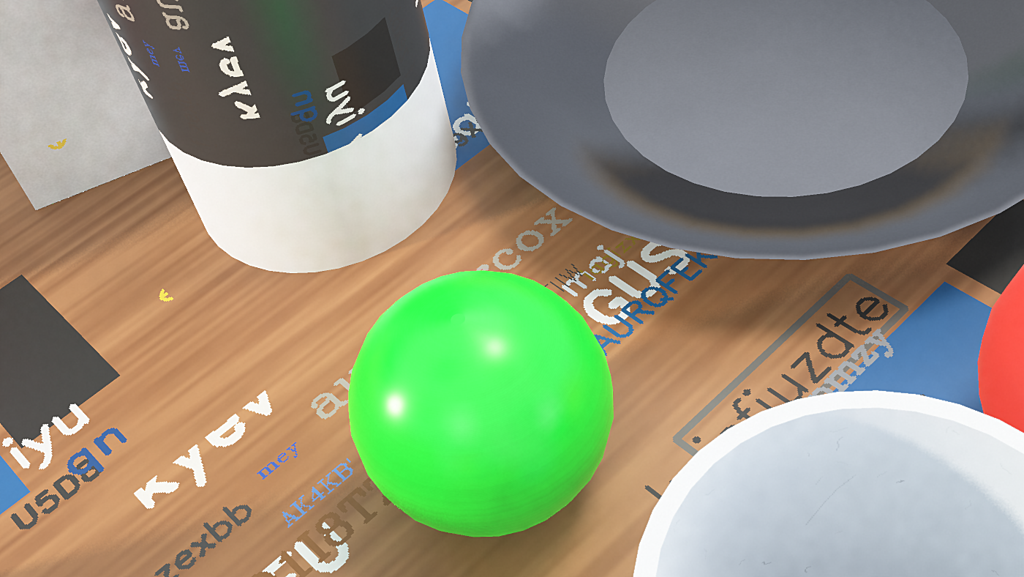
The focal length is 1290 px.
distance from camera to pixel x=102, y=119? In cm, please.
The camera is separated from pixel x=102, y=119 by 37.0 centimeters.
distance from camera to pixel x=451, y=97? In cm, please.
The camera is separated from pixel x=451, y=97 by 38.9 centimeters.
distance from camera to pixel x=644, y=193? In cm, please.
The camera is separated from pixel x=644, y=193 by 33.5 centimeters.
distance from camera to the ball near x=480, y=403? In cm, please.
The camera is separated from the ball near x=480, y=403 by 25.0 centimeters.
distance from camera to pixel x=450, y=452? In cm, please.
The camera is separated from pixel x=450, y=452 by 25.1 centimeters.
distance from camera to pixel x=72, y=236? In cm, please.
The camera is separated from pixel x=72, y=236 by 37.3 centimeters.
